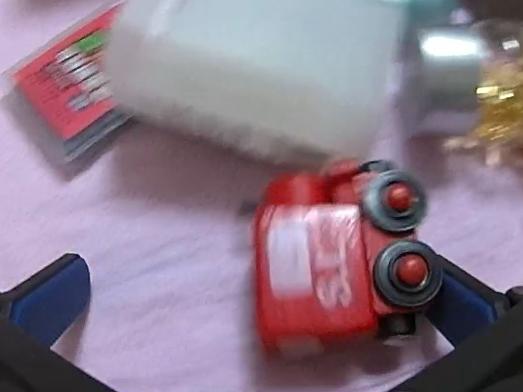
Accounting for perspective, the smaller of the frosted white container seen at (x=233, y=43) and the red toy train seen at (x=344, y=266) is the red toy train.
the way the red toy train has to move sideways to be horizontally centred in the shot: left.
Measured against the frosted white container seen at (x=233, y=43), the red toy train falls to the right in the image.
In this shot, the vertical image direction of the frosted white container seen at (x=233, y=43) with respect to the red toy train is up.
